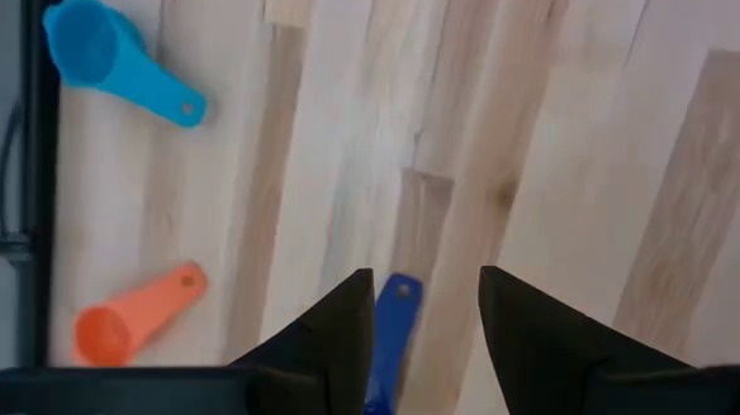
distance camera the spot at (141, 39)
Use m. 0.339 m
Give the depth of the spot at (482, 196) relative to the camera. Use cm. 29.2 cm
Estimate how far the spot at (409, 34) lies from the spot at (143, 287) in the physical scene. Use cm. 30.3 cm
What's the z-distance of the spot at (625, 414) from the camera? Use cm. 4.8 cm
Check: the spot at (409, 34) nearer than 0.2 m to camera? no
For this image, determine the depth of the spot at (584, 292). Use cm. 28.2 cm
